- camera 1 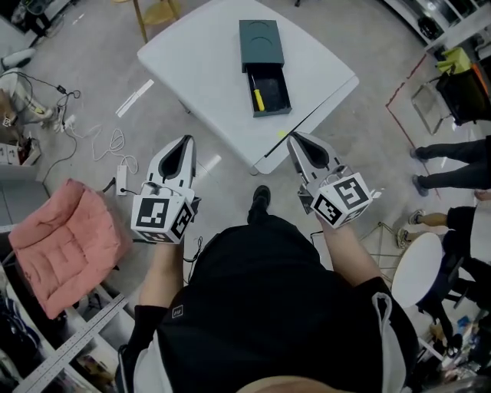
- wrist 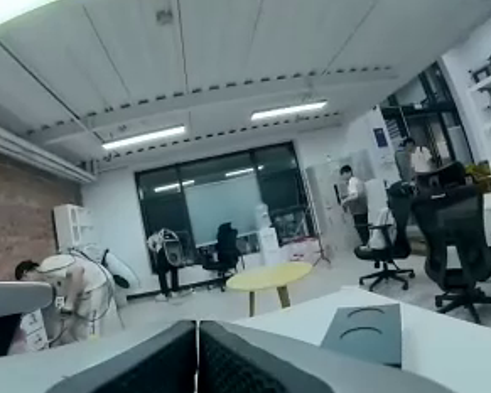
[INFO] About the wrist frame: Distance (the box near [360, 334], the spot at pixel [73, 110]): 3.6 m
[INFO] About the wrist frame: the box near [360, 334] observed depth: 0.5 m
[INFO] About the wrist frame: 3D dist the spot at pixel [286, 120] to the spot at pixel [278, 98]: 1.1 m
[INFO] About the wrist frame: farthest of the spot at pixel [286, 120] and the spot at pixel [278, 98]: the spot at pixel [286, 120]
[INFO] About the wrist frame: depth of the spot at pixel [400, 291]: 2.5 m
